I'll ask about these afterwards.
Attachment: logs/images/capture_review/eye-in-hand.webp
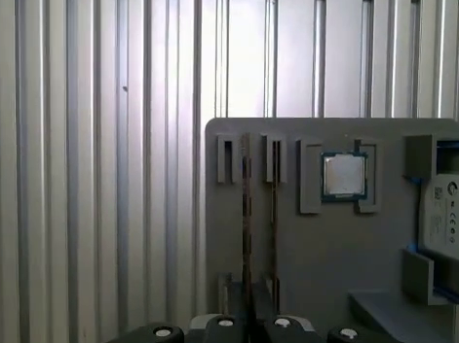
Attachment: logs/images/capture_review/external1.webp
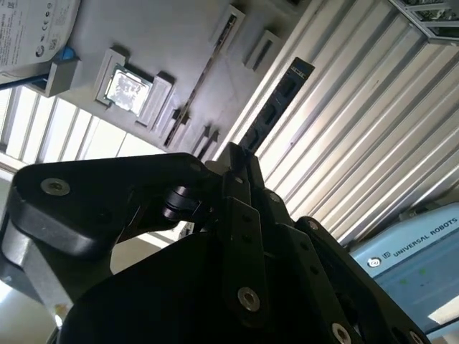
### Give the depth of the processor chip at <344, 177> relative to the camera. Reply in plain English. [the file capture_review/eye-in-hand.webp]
Roughly 29.7 centimeters.

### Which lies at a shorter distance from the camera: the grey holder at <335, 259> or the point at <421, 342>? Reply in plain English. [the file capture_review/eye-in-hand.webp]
It's the point at <421, 342>.

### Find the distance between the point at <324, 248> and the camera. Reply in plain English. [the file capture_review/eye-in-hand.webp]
That's 31.0 centimeters.

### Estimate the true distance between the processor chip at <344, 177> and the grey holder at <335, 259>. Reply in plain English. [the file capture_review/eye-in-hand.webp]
My estimate is 6.8 centimeters.

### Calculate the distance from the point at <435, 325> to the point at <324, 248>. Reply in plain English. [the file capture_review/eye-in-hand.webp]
They're about 11.8 centimeters apart.

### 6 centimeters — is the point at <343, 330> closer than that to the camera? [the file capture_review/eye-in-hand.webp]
no

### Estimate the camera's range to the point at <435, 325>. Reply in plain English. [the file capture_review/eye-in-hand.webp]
32.2 centimeters, roughly.

